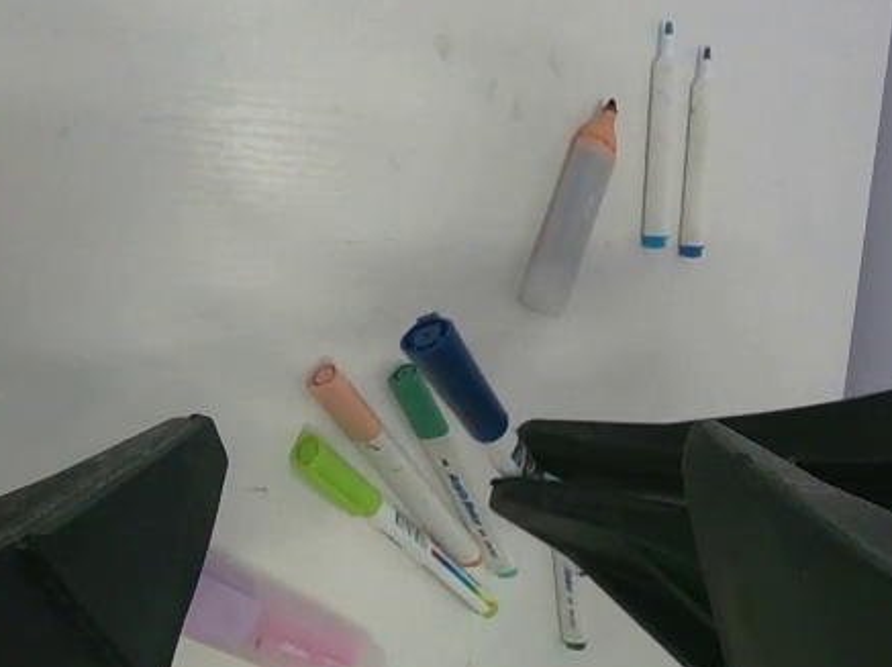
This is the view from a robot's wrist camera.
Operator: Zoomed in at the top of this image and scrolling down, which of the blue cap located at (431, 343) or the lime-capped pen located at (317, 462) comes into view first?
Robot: the blue cap
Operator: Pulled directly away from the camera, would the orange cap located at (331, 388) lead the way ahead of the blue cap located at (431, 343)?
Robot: yes
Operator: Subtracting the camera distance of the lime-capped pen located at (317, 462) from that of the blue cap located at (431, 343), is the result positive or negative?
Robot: negative
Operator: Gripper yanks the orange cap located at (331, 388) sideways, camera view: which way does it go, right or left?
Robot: right
